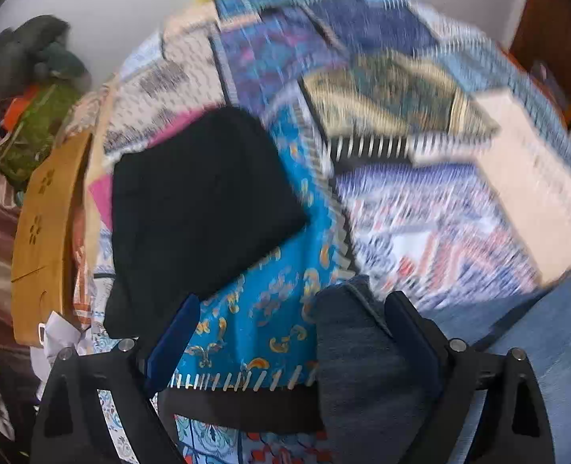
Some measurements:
### farther from camera: the spot at (402, 135) than the spot at (444, 57)? True or false?
false

### Is the black garment at (196, 210) out past 150 millimetres from the camera? True or false?
true

### What distance is there between the jeans at (355, 349) and the black garment at (196, 210) in millimetres? A rough figure will do.
184

### Depth to the jeans at (355, 349), please. Answer in millimetres. A rough figure will do.
97

### The spot at (219, 394) is it farther from camera than the spot at (231, 55)? True or false?
false

### Give me the depth of the spot at (222, 345). Answer in millimetres. A rough figure will do.
153

### I need the actual distance from the spot at (496, 269) to the spot at (219, 394), not the on-screen one. Answer in millimetres. A rough figure will do.
229

